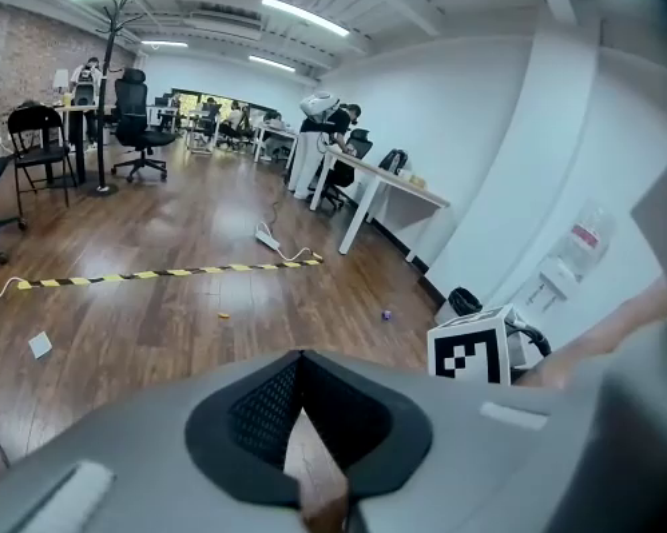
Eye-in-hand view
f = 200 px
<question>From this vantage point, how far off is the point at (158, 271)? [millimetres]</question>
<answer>The point at (158, 271) sits about 812 millimetres away.</answer>
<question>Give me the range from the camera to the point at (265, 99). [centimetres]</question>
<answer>Maybe 461.4 centimetres.</answer>
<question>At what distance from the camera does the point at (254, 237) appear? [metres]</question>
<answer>Around 1.435 metres.</answer>
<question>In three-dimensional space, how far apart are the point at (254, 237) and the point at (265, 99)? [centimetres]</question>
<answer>roughly 583.3 centimetres</answer>
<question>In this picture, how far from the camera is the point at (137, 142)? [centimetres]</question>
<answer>Around 121.3 centimetres.</answer>
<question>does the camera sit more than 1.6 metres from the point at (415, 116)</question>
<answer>Yes.</answer>
